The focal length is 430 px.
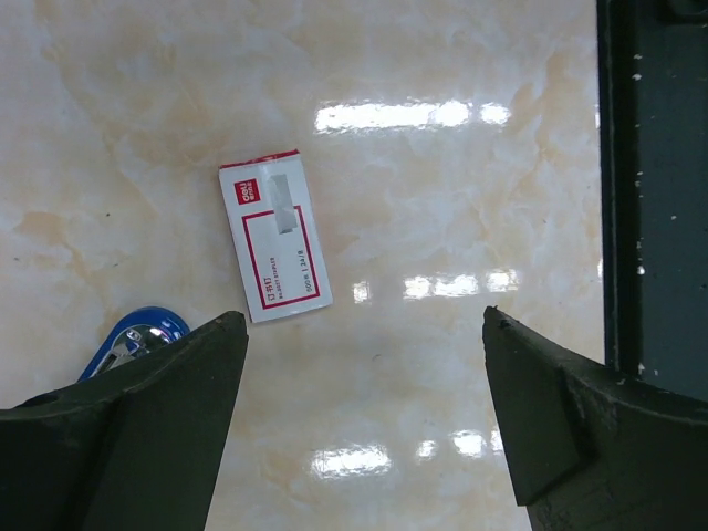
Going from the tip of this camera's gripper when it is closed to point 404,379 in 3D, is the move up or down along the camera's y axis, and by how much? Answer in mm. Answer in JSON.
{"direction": "down", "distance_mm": 39}

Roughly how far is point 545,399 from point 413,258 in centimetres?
12.8

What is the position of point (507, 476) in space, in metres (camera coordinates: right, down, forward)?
(0.079, 0.113, 0.231)

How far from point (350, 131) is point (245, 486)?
0.603 ft

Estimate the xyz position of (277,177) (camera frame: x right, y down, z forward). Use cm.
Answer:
(-3.7, -4.0, 19.3)

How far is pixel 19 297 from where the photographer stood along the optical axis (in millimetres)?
197

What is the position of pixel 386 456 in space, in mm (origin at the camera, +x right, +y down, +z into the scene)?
(14, 98, 222)

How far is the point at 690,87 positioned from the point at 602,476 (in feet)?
0.798

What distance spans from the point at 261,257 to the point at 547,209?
14.8 centimetres

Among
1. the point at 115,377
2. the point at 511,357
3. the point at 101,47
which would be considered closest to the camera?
the point at 115,377

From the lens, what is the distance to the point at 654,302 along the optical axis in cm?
23.2

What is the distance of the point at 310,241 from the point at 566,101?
0.500 feet

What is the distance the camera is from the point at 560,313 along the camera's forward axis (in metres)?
0.229

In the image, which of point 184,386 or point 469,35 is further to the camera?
point 469,35

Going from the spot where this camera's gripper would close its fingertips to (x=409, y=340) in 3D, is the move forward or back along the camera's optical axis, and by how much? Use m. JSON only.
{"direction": "forward", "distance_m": 0.071}

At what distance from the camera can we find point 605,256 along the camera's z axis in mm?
231

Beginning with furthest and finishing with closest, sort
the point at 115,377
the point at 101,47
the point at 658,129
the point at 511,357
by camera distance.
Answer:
1. the point at 658,129
2. the point at 101,47
3. the point at 511,357
4. the point at 115,377

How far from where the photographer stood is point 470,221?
221 mm

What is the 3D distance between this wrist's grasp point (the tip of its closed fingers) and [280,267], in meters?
0.062

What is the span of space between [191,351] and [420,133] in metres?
0.157

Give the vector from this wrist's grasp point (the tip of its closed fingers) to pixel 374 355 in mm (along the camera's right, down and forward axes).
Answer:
(7, 26, 69)

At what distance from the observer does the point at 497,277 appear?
0.224 m

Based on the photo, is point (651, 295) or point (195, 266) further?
point (651, 295)

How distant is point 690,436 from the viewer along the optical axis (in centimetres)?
5.3

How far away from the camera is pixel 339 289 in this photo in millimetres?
214

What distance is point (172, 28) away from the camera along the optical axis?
199mm

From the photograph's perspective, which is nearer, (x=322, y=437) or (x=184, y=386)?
(x=184, y=386)
